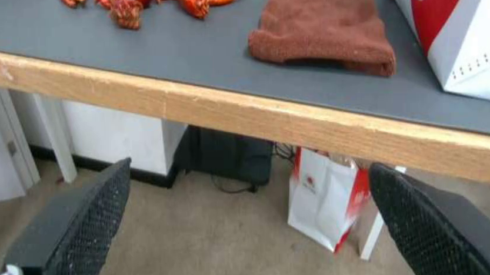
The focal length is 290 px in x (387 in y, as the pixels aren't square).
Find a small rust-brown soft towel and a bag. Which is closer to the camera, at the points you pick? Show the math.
Small rust-brown soft towel: at (315, 18), depth ≈ 29.1 cm
Bag: at (328, 196), depth ≈ 102.9 cm
Compare the depths: 29.1 < 102.9
Answer: small rust-brown soft towel
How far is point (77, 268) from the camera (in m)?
0.081
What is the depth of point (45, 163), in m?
1.425
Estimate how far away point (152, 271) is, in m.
1.070
